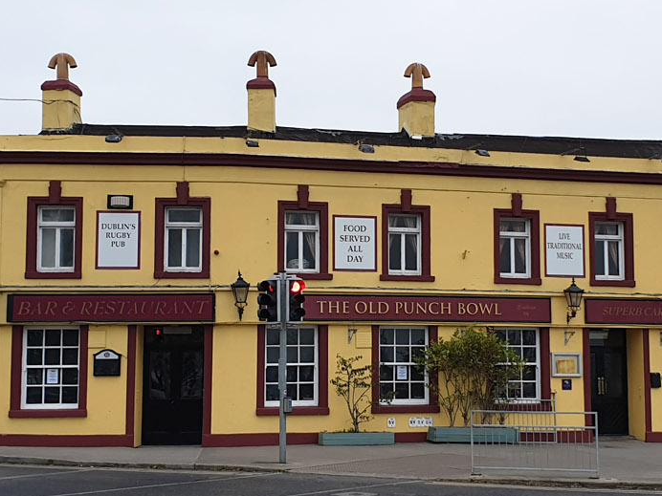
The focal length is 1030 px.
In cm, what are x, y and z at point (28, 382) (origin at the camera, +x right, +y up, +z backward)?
(-630, -281, -2161)

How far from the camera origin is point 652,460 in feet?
62.3

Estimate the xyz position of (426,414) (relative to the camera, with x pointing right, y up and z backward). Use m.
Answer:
(2.06, -3.61, -22.37)

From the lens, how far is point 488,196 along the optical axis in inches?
912

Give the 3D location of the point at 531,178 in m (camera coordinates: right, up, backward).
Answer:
(4.54, 1.58, -23.34)

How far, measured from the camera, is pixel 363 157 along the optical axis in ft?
73.6

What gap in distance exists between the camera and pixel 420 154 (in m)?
22.8

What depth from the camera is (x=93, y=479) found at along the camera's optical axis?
660 inches

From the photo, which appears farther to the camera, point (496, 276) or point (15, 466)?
point (496, 276)

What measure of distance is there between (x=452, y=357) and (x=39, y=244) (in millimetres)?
9007

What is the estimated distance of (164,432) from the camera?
2193 centimetres

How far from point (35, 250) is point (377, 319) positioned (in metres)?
7.30

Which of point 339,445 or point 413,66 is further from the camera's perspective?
point 413,66

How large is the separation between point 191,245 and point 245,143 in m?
2.43

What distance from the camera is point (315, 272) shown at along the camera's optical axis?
22.2 m

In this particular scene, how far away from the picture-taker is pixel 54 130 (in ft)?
77.0

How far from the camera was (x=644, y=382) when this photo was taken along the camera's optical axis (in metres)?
23.4

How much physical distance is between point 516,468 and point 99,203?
10300 millimetres

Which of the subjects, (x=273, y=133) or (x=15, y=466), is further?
(x=273, y=133)

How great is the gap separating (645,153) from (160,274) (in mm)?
12771

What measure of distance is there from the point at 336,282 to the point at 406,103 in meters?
5.85
